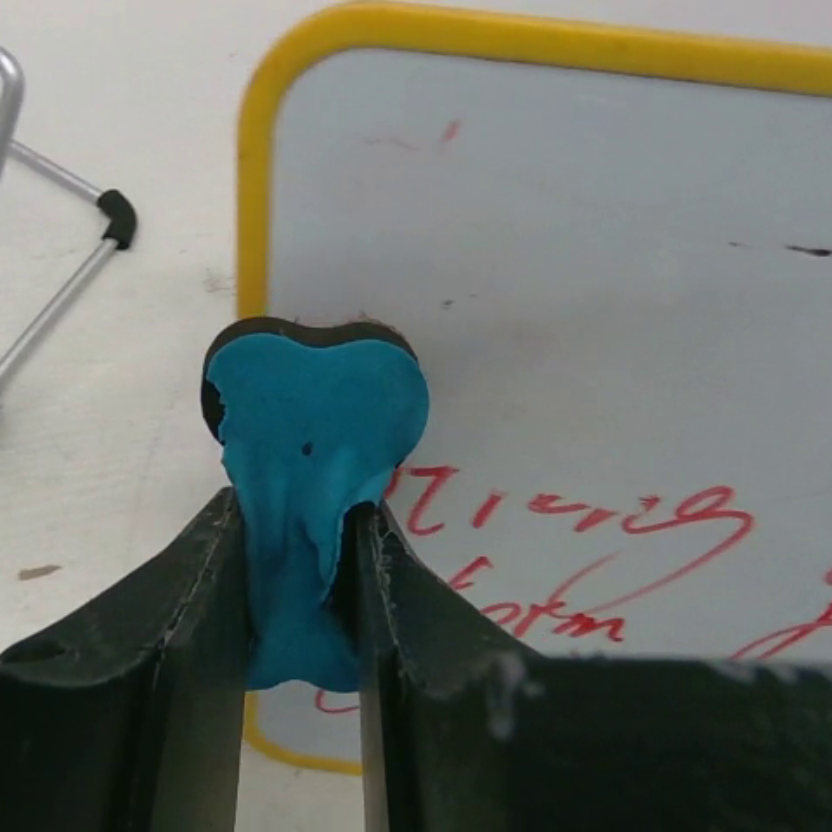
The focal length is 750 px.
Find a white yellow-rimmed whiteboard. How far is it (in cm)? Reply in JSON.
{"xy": [704, 243], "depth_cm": 12.2}
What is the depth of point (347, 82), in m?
0.114
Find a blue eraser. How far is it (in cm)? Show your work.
Location: (321, 389)
Opposite edges: (317, 330), (317, 685)
Size in pixels = 685 − 330 = 355 px
True size ≈ 6.3 cm
Distance from the camera = focal length × true size / size in pixels = 750 × 6.3 / 355 = 13.3 cm
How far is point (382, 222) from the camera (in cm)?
13.0
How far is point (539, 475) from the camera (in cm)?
15.3
